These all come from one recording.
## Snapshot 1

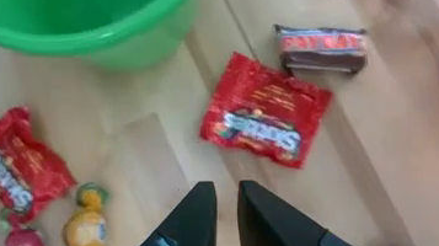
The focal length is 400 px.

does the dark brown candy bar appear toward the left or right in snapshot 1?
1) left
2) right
2
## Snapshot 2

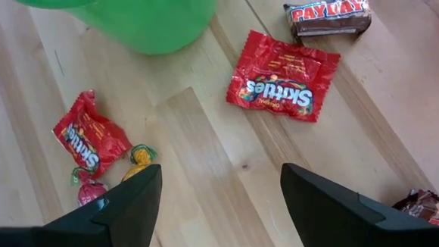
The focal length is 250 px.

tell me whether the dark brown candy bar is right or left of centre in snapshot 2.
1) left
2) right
2
